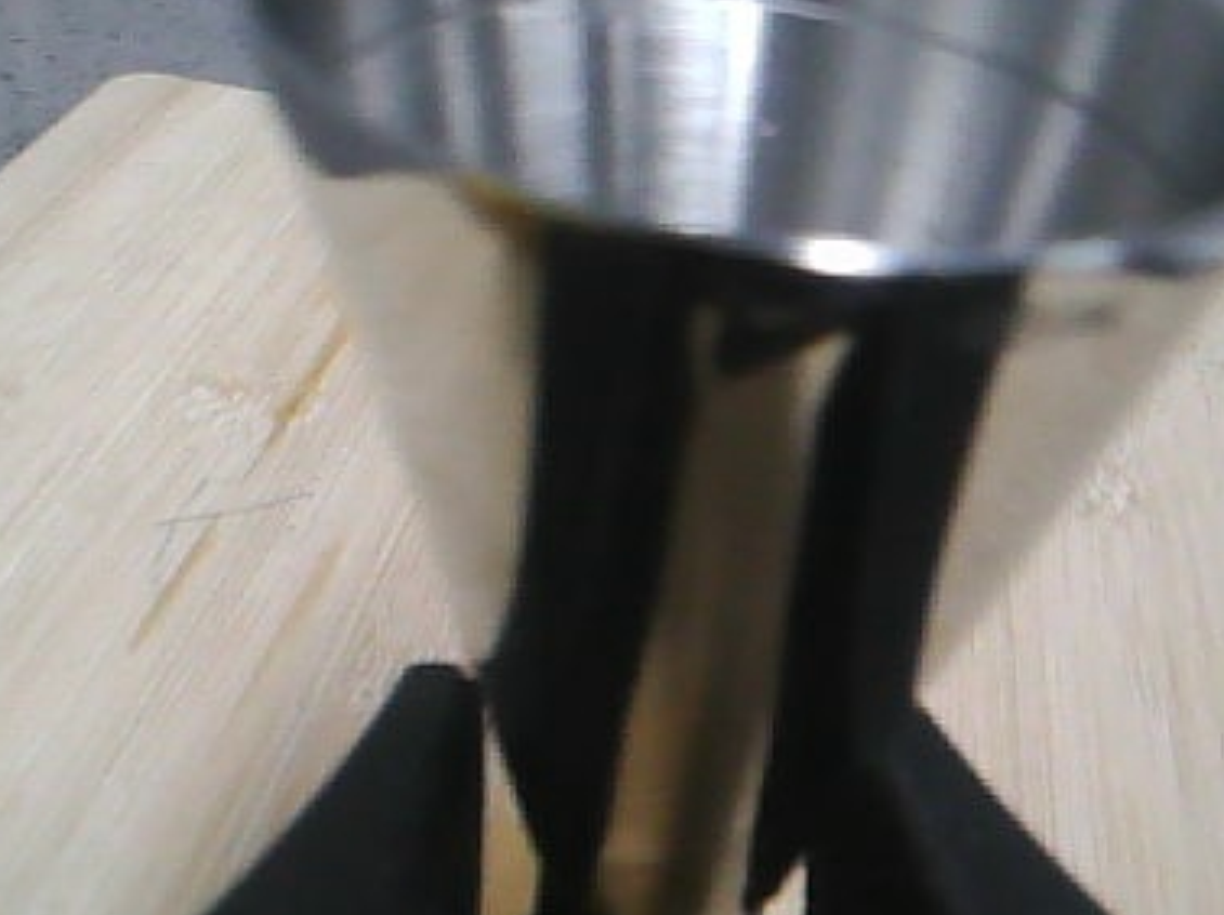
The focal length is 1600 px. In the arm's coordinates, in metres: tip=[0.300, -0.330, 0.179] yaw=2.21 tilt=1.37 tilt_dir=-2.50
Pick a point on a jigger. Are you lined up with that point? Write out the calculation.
Jigger: pixel (774, 170)
Spot straight below the gripper: (655, 785)
Offset right in the picture ≈ 0.005 m
Offset up in the picture ≈ 0.009 m
Picture right, in the arm's axes = (cos(yaw), sin(yaw)) = (cos(2.21), sin(2.21)) = (-0.597, 0.803)
Picture up, in the arm's axes = (-sin(yaw), cos(yaw)) = (-0.803, -0.597)
Move = offset right × picture right + offset up × picture up = 0.005 × (-0.597, 0.803) + 0.009 × (-0.803, -0.597) = (-0.010, -0.001) m
New position = tip + move = (0.300, -0.330) + (-0.010, -0.001) = (0.290, -0.331) m
Length of the move = √((-0.010)² + (-0.001)²) = 0.010 m
Lined up (within 0.02 m)? 0.010 < 0.02, so yes
